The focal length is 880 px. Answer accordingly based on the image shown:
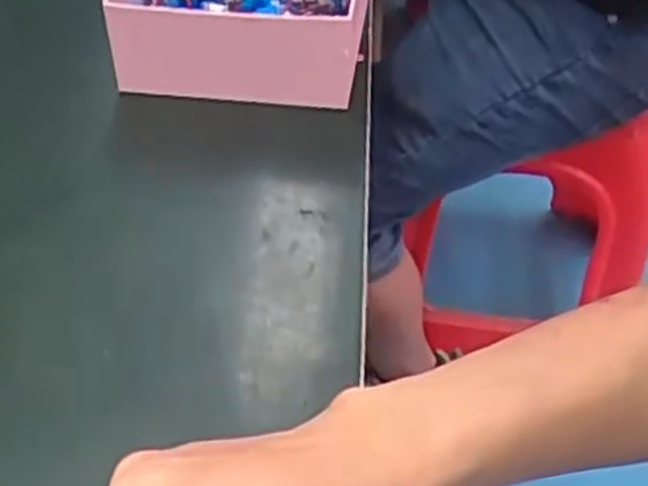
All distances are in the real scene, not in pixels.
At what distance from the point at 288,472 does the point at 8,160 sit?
0.906ft

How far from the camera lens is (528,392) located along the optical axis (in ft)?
1.065

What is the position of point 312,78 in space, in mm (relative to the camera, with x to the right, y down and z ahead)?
(-8, -89, 478)

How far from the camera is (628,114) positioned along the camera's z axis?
34.52 inches

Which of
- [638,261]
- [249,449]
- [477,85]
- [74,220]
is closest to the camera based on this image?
[249,449]

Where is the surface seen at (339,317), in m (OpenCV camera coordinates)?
(0.006, 0.034, 0.398)

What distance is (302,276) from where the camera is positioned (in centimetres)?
41.3

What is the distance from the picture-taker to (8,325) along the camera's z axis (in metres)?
0.381

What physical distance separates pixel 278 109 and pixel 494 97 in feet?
1.200

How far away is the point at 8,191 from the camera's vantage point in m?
0.439

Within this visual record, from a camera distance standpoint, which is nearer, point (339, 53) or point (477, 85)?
point (339, 53)

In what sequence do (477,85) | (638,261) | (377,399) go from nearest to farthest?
1. (377,399)
2. (477,85)
3. (638,261)

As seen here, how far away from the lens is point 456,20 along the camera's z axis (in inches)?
32.36

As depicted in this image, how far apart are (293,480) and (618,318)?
16.6 centimetres

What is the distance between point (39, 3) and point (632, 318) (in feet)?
1.376

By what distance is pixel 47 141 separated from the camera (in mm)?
469

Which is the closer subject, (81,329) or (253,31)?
(81,329)

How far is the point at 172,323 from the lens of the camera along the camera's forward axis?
0.390m

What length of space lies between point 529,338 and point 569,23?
0.562 m

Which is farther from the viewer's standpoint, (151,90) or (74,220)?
(151,90)

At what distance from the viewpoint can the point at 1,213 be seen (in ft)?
1.406

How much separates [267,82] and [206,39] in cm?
4.1

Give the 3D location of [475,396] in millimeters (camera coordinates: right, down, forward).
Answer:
(52, 54, 315)
